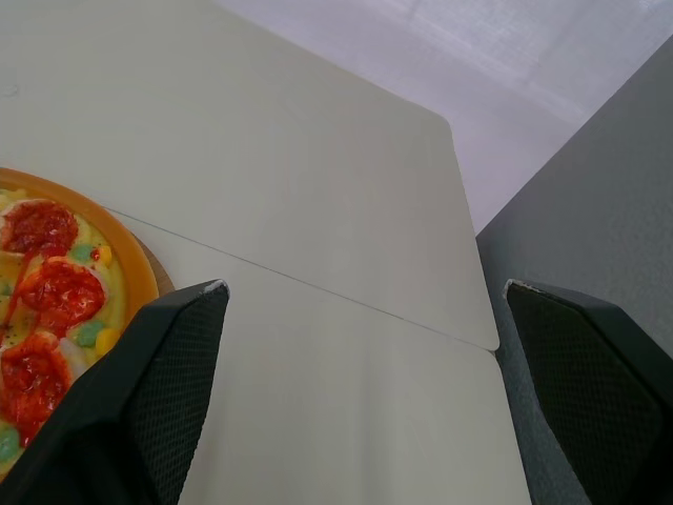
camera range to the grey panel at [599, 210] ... 0.372 metres
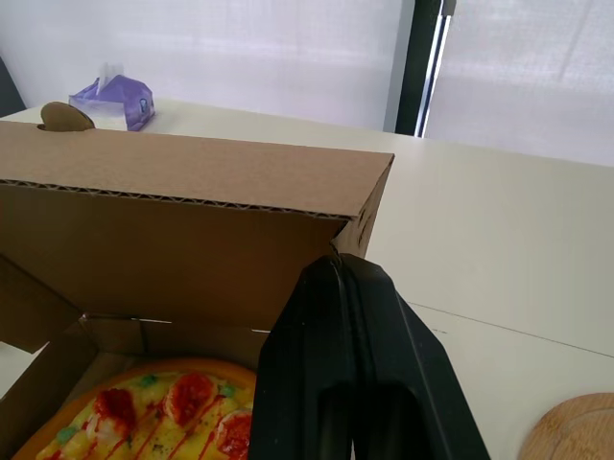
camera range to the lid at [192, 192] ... 0.097 metres
